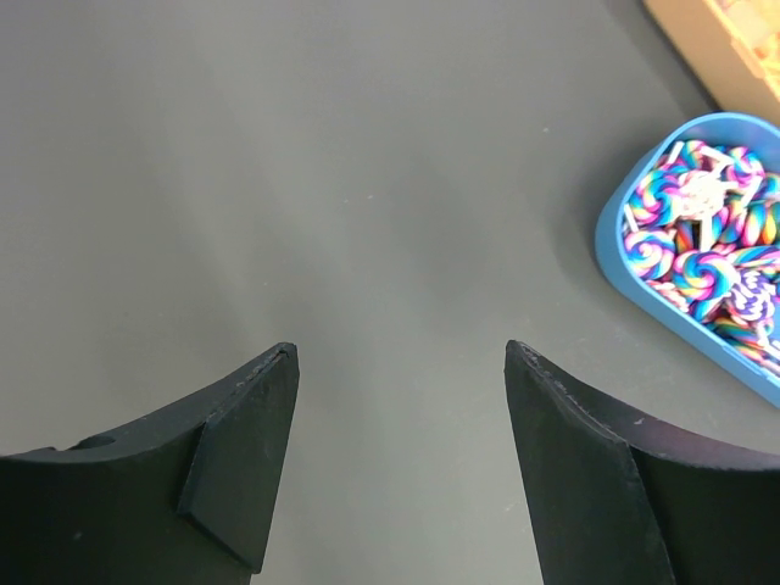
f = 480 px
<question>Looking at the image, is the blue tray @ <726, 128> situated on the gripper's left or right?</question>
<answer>Right.</answer>
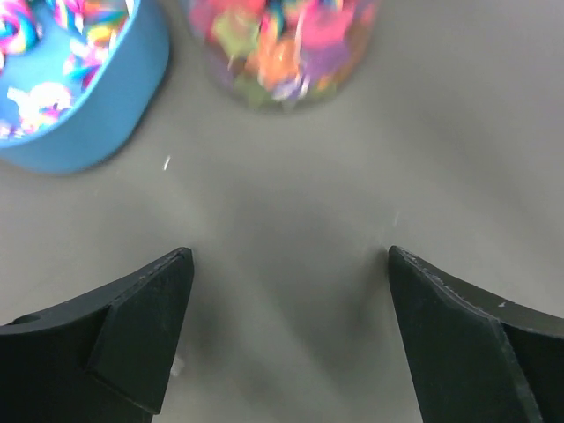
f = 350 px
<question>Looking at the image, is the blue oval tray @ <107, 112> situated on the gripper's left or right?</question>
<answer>Left.</answer>
